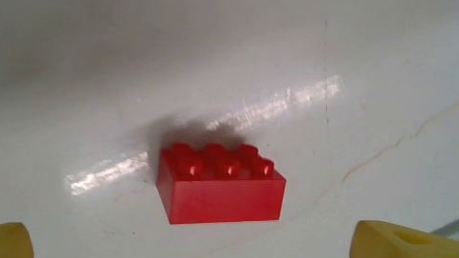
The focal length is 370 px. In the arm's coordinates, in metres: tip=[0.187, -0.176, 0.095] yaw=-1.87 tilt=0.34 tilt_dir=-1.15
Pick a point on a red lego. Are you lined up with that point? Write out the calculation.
Red lego: pixel (214, 183)
Spot straight below the gripper: (144, 143)
Gap right in the image ≈ 0.021 m
Gap up in the image ≈ -0.008 m
Image right, in the arm's axes = (cos(yaw), sin(yaw)) = (cos(-1.87), sin(-1.87)) = (-0.295, -0.956)
Image up, in the arm's axes = (-sin(yaw), cos(yaw)) = (0.956, -0.295)
Move = gap right * image right + gap up * image up = 0.021 * (-0.295, -0.956) + (-0.008) * (0.956, -0.295) = (-0.014, -0.018) m
New position = tip + move = (0.187, -0.176) + (-0.014, -0.018) = (0.173, -0.194) m
Distance to move = sqrt((-0.014)^2 + (-0.018)^2) = 0.023 m
Lined up (within 0.02 m)? 0.023 >= 0.02, so no
